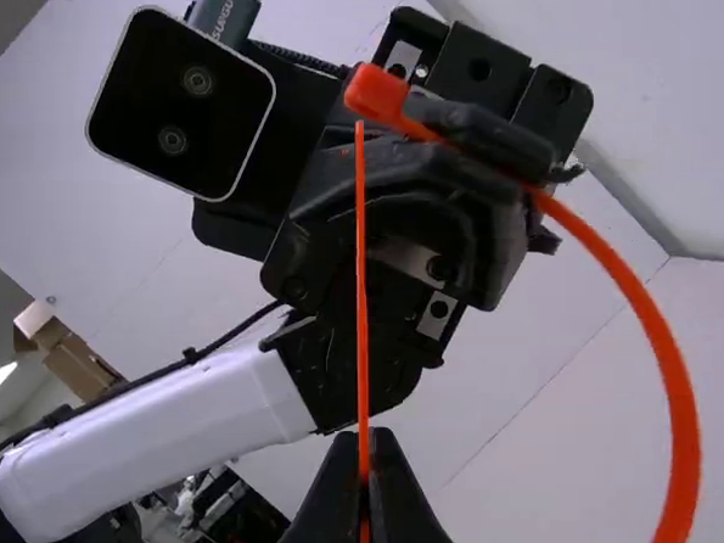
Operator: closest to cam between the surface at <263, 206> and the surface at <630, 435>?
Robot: The nearer one is the surface at <263, 206>.
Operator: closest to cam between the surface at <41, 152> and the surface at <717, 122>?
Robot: The nearer one is the surface at <717, 122>.
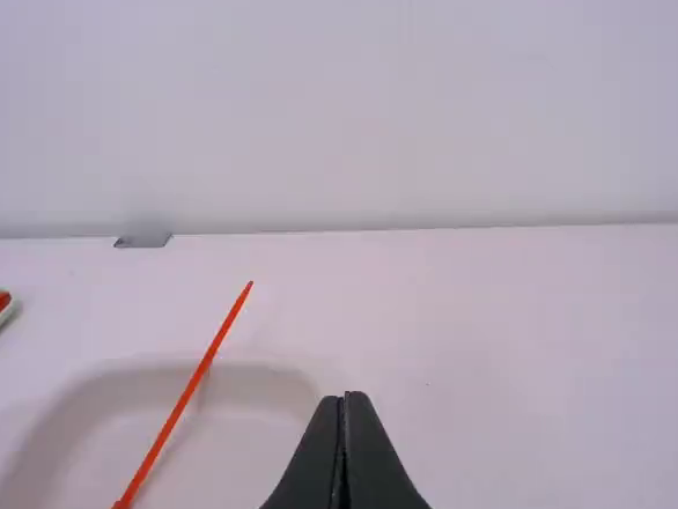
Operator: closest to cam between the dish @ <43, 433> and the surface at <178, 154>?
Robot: The nearer one is the dish @ <43, 433>.
